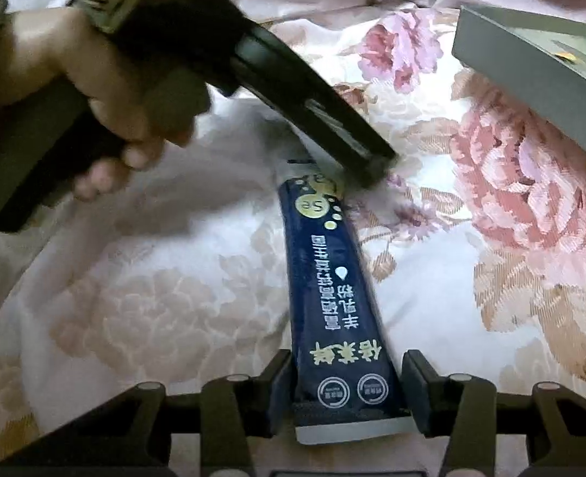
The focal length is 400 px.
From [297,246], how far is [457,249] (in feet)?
0.289

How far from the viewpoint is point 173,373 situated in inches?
6.00

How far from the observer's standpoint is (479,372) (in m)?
0.152

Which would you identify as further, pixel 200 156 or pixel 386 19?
pixel 386 19

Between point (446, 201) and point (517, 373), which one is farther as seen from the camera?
point (446, 201)

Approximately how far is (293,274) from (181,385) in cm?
6.4

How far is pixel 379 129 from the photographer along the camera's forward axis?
27.2 centimetres

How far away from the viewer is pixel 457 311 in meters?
0.173

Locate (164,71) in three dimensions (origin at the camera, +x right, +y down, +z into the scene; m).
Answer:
(-0.055, -0.069, 0.151)

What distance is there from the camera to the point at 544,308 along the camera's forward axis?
169mm

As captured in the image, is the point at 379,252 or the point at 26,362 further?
the point at 379,252

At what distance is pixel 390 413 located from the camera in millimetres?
116

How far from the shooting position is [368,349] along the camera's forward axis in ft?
0.428

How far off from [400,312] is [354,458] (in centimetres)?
7.0

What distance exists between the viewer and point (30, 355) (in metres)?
0.144

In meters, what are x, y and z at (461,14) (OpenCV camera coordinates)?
(0.099, -0.142, 0.206)

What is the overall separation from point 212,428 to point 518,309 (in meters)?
0.161

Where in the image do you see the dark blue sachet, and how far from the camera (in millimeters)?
(332, 291), 147 millimeters
